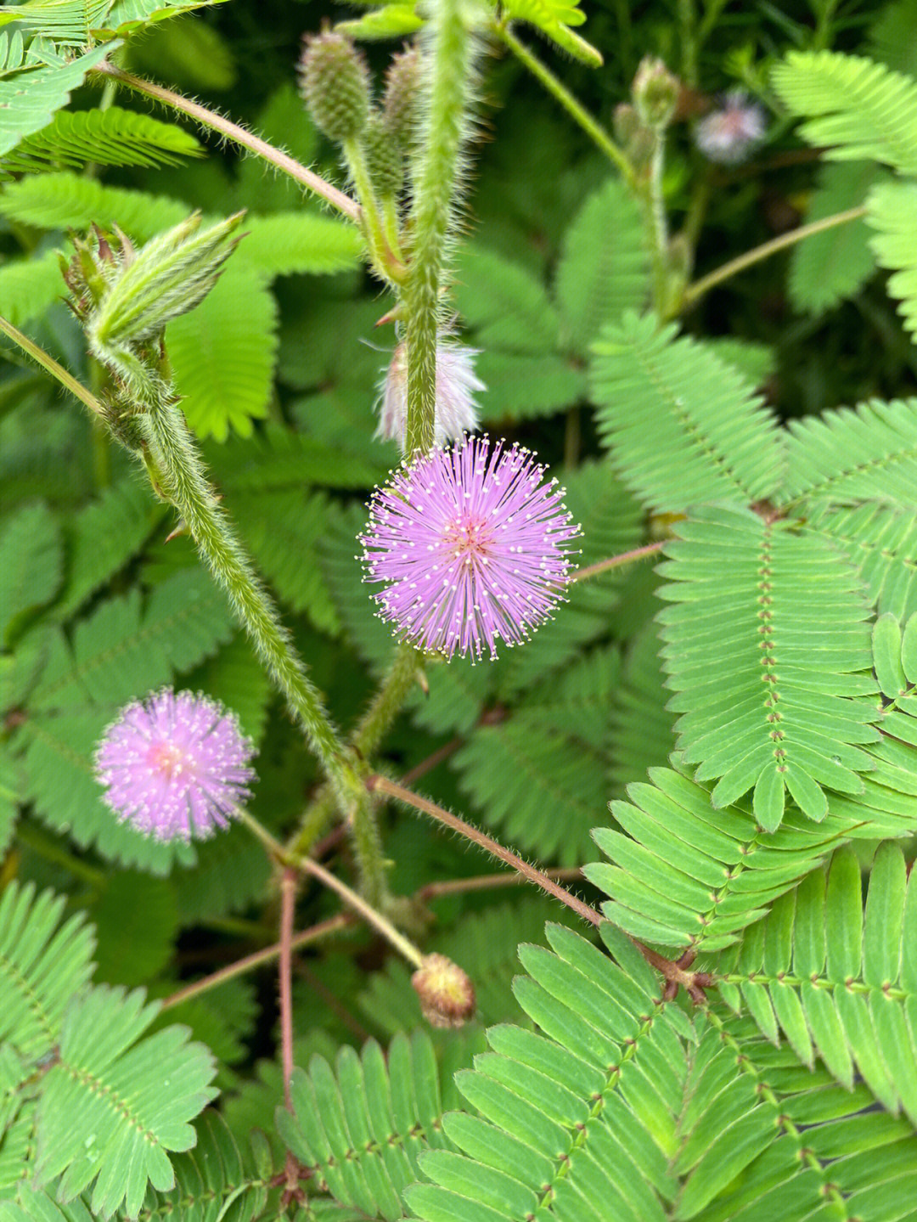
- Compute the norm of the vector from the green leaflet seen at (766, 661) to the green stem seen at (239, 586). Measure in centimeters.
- 5.2 centimeters
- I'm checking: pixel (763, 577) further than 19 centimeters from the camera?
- No
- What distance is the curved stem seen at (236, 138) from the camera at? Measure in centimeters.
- 11.7 centimeters
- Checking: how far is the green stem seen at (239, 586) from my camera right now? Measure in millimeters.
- 124 millimeters
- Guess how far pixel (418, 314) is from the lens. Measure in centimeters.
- 11.4 centimeters
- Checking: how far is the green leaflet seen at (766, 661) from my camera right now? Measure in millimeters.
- 122 millimeters
